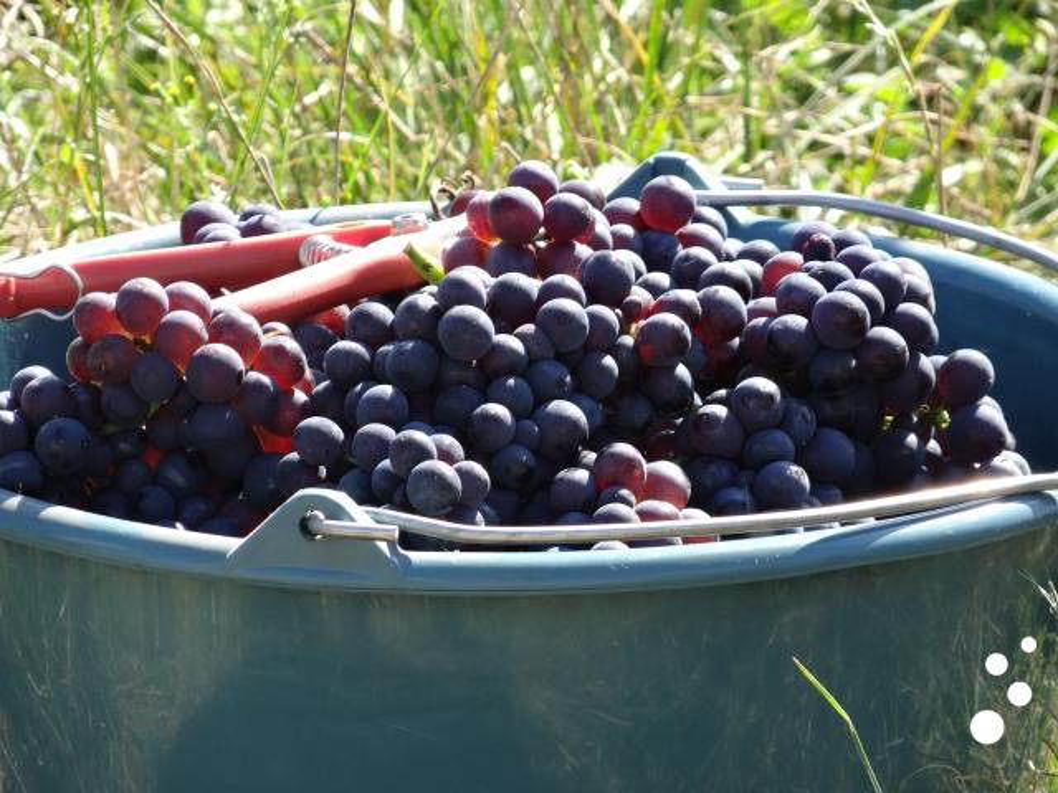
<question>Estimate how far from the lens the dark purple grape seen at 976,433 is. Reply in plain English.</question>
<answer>In this image, the depth of the dark purple grape seen at 976,433 is roughly 27.2 in.</answer>
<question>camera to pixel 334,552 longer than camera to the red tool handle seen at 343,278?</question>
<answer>no</answer>
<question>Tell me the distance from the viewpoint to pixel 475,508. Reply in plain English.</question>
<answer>The depth of pixel 475,508 is 24.9 in.</answer>
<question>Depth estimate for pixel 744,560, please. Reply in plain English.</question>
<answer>Measured from the camera, pixel 744,560 is 23.3 in away.</answer>
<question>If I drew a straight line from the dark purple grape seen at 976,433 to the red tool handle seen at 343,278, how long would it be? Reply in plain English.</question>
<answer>The actual distance between the dark purple grape seen at 976,433 and the red tool handle seen at 343,278 is close to 7.1 in.</answer>
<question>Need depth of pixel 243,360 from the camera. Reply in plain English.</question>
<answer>The camera sees pixel 243,360 at a depth of 26.2 in.</answer>
